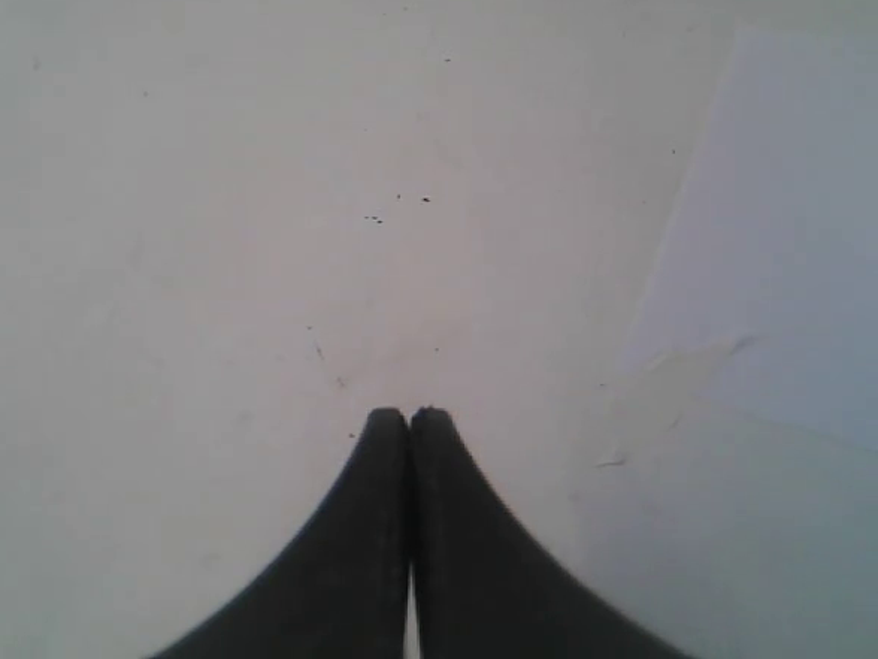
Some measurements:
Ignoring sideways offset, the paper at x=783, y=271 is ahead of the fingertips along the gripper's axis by fifteen centimetres.
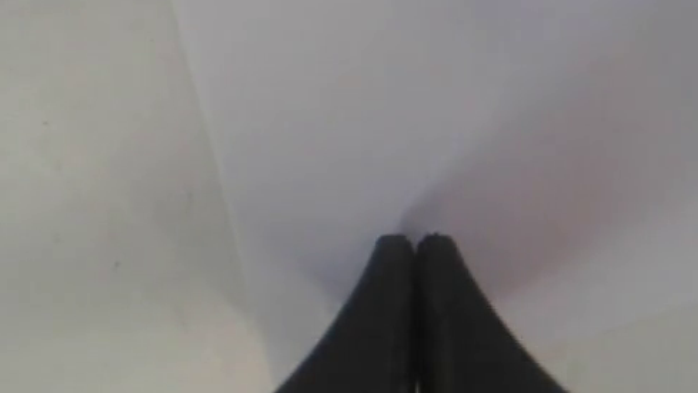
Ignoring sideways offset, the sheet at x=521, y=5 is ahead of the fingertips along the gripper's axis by two centimetres.
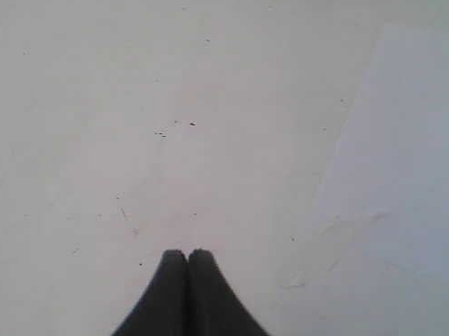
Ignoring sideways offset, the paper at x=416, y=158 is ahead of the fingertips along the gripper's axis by sixteen centimetres.
